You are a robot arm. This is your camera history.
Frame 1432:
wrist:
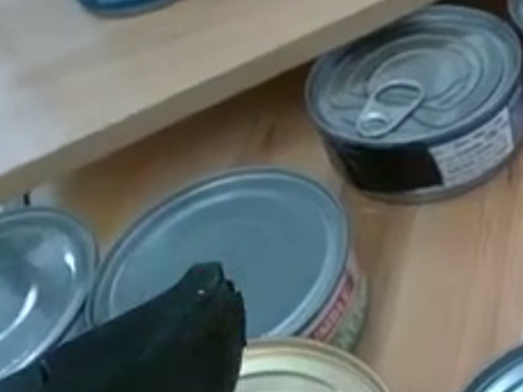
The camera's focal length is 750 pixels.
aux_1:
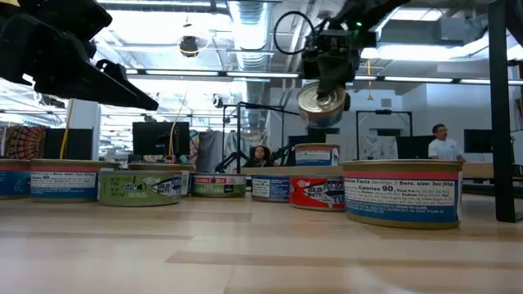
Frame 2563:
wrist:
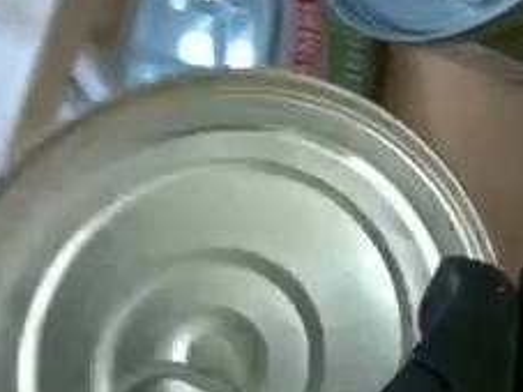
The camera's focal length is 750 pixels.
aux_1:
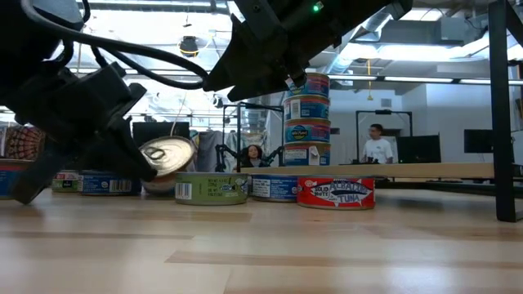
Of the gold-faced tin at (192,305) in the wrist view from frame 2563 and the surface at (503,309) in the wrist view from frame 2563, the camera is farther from the gold-faced tin at (192,305) in the wrist view from frame 2563.
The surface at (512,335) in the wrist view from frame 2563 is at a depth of 3.1 inches.
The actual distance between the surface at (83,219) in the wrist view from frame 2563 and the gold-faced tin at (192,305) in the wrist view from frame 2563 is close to 0.9 inches.
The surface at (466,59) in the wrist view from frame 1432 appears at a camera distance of 11.2 inches.
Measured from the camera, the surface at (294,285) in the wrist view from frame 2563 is 4.6 inches away.
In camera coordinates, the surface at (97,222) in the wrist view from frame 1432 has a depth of 13.5 inches.
